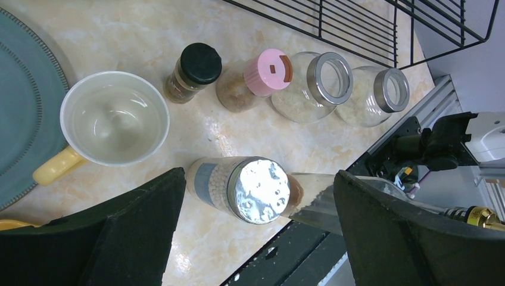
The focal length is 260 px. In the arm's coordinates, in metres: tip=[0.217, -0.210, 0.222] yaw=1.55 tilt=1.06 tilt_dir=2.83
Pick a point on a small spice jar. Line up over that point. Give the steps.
Small spice jar: at (197, 71)
Spot straight below the gripper: (181, 174)
Offset right in the picture ~ -0.012 m (measured in the arm's xy plane; from this camera angle, the point appears right of the landing spot)
Offset up in the picture ~ 0.098 m
Picture right, in the arm's axes = (cos(yaw), sin(yaw)) = (cos(1.55), sin(1.55)) = (0.021, 1.000)
Picture up, in the arm's axes = (-sin(yaw), cos(yaw)) = (-1.000, 0.021)
Move = offset right * picture right + offset up * picture up = -0.012 * (0.021, 1.000) + 0.098 * (-1.000, 0.021) = (-0.098, -0.010) m
Target = tip + move = (0.217, -0.210) + (-0.098, -0.010) = (0.119, -0.220) m
Length of the move = sqrt((-0.098)**2 + (-0.010)**2) = 0.099 m
Lined up to begin with (within 0.02 m)? 0.099 >= 0.02, so no
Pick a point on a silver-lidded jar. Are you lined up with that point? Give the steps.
Silver-lidded jar: at (239, 184)
Spot straight below the gripper: (181, 174)
Offset right in the picture ~ 0.016 m
Offset up in the picture ~ -0.007 m
Picture right, in the arm's axes = (cos(yaw), sin(yaw)) = (cos(1.55), sin(1.55)) = (0.021, 1.000)
Picture up, in the arm's axes = (-sin(yaw), cos(yaw)) = (-1.000, 0.021)
Move = offset right * picture right + offset up * picture up = 0.016 * (0.021, 1.000) + (-0.007) * (-1.000, 0.021) = (0.007, 0.016) m
Target = tip + move = (0.217, -0.210) + (0.007, 0.016) = (0.224, -0.194) m
Length of the move = sqrt(0.007**2 + 0.016**2) = 0.017 m
Lined up (within 0.02 m)? 0.017 < 0.02, so yes
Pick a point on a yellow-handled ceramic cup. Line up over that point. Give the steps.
Yellow-handled ceramic cup: at (114, 118)
Spot straight below the gripper: (181, 174)
Offset right in the picture ~ -0.081 m
Offset up in the picture ~ 0.064 m
Picture right, in the arm's axes = (cos(yaw), sin(yaw)) = (cos(1.55), sin(1.55)) = (0.021, 1.000)
Picture up, in the arm's axes = (-sin(yaw), cos(yaw)) = (-1.000, 0.021)
Move = offset right * picture right + offset up * picture up = -0.081 * (0.021, 1.000) + 0.064 * (-1.000, 0.021) = (-0.066, -0.080) m
Target = tip + move = (0.217, -0.210) + (-0.066, -0.080) = (0.151, -0.290) m
Length of the move = sqrt((-0.066)**2 + (-0.080)**2) = 0.104 m
Lined up to begin with (within 0.02 m)? 0.104 >= 0.02, so no
